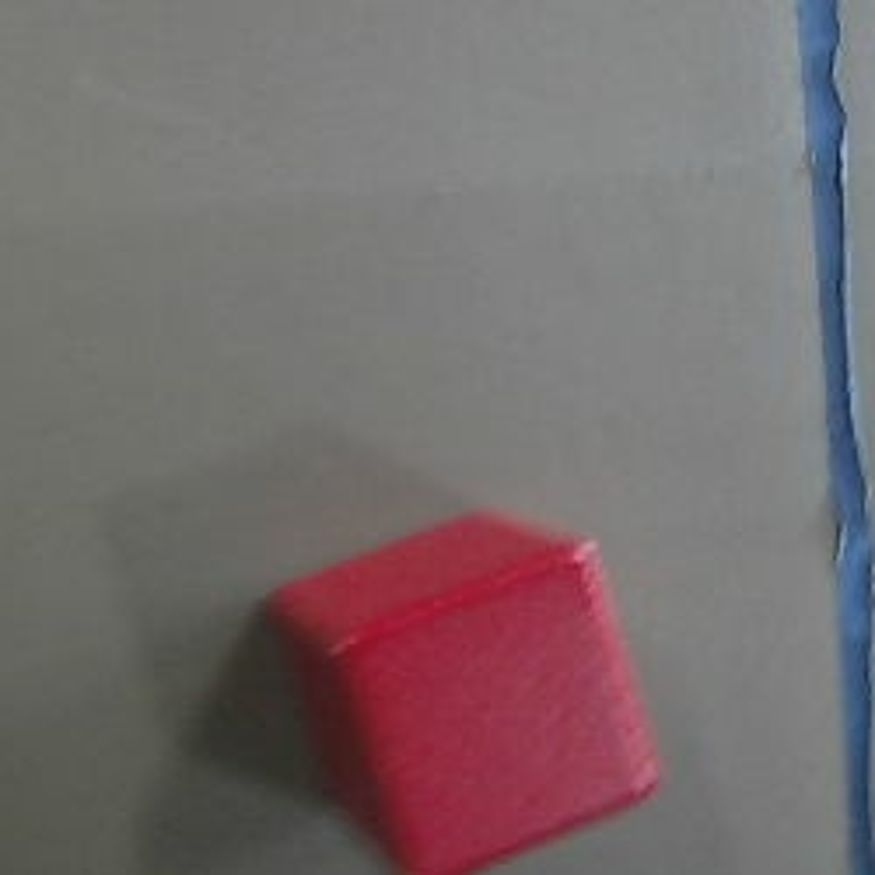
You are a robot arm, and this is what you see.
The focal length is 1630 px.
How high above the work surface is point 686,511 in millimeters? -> 0 millimeters
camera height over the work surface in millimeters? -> 311 millimeters
